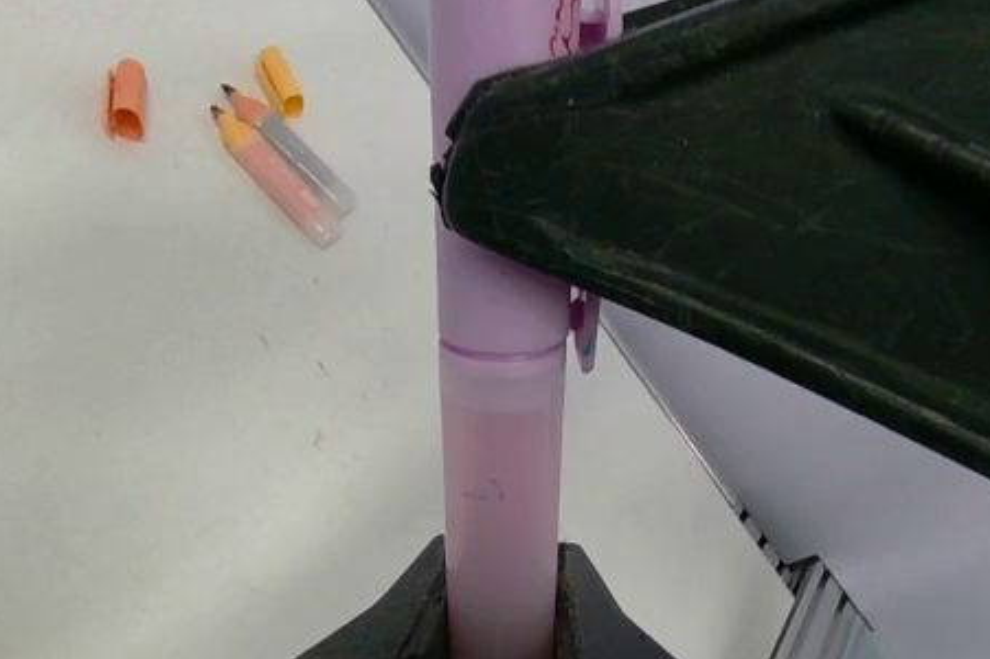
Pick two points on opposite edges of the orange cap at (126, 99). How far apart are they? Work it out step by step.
Physical size ≈ 4.3 cm
Opposite edges: (126, 60), (126, 139)
Size in pixels = 139 - 60 = 79 px
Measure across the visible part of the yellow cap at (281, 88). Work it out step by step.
Physical size ≈ 4.4 cm
Opposite edges: (261, 52), (296, 115)
Size in pixels = sqrt((296 - 261)^2 + (115 - 52)^2) = 72 px
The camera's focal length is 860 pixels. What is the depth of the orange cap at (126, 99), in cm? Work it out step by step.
Distance = focal length * physical size / size in pixels = 860 * 4.3 / 79 = 46.8 cm
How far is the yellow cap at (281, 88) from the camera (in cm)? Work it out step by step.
Distance = focal length * physical size / size in pixels = 860 * 4.4 / 72 = 52.6 cm
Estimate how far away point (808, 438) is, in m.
0.740
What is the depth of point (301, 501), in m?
0.454
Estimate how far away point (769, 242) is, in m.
0.079
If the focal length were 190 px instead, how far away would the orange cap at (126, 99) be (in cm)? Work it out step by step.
Distance = focal length * physical size / size in pixels = 190 * 4.3 / 79 = 10.3 cm
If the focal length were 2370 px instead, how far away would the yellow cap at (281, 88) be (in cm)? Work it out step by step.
Distance = focal length * physical size / size in pixels = 2370 * 4.4 / 72 = 144.8 cm
